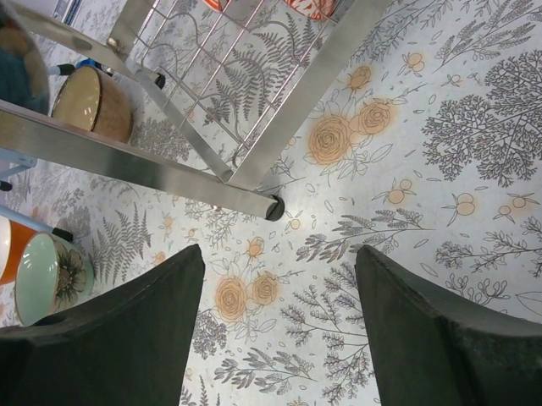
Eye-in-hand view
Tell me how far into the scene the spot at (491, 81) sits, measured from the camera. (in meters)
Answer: 0.240
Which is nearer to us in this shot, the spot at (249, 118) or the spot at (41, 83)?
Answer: spot at (41, 83)
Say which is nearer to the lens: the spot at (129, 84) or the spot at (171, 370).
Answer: spot at (171, 370)
